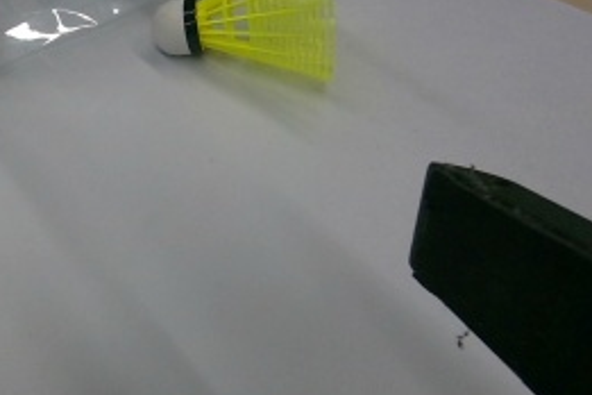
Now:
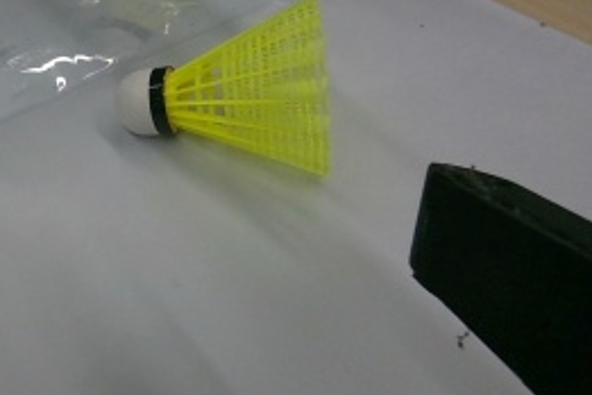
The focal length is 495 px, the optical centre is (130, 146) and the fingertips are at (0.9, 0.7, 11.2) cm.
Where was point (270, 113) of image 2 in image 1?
[285, 22]
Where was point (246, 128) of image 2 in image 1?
[264, 38]
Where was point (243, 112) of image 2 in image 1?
[263, 24]
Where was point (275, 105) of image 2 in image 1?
[290, 14]
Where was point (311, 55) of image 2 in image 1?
out of view
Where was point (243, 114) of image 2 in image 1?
[263, 26]
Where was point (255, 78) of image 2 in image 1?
out of view
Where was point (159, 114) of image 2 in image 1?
[192, 33]
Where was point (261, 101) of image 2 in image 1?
[279, 11]
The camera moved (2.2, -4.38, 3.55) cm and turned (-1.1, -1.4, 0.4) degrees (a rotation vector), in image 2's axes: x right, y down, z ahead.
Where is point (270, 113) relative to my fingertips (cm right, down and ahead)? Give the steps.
Match in image 1: (285, 22)
Lens distortion: small
With the camera's turn undone = (285, 22) rotated by (1.1, 1.4, -0.4) degrees = (298, 10)
Disparity in y = 10 − 113 = -103 px
Pixels from centre = 10 − 146 = -136 px
Depth = (focal length × move down − pixels from centre × move ahead) / disparity = (495 × (-4.38) − (-136) × 3.55) / (-103) = (-2168.1 − (-482.8)) / (-103) = -1685.3 / (-103) = 16.4 cm
Right of the camera = (x − centre x) × depth / focal length = (270 − 130) × 16.4 / 495 = 4.6 cm
Down from the camera = (y − centre y) × depth / focal length = (113 − 146) × 16.4 / 495 = -1.1 cm
From the fingertips = (right, down, depth) − fingertips = (4.6, -1.1, 16.4) − (0.9, 0.7, 11.2) = (3.7, -1.8, 5.2) cm
Between the fingers? no
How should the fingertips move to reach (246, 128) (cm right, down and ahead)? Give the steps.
Match in image 1: (264, 38)
Lens distortion: small
With the camera's turn undone = (264, 38) rotated by (1.1, 1.4, -0.4) degrees = (277, 26)
Disparity in y = 26 − 128 = -102 px
Pixels from centre = 26 − 146 = -120 px
Depth = (focal length × move down − pixels from centre × move ahead) / disparity = (495 × (-4.38) − (-120) × 3.55) / (-102) = (-2168.1 − (-426)) / (-102) = -1742.1 / (-102) = 17.1 cm
Right of the camera = (x − centre x) × depth / focal length = (246 − 130) × 17.1 / 495 = 4.0 cm
Down from the camera = (y − centre y) × depth / focal length = (128 − 146) × 17.1 / 495 = -0.6 cm
From the fingertips = (right, down, depth) − fingertips = (4.0, -0.6, 17.1) − (0.9, 0.7, 11.2) = (3.1, -1.3, 5.9) cm
Between the fingers? no
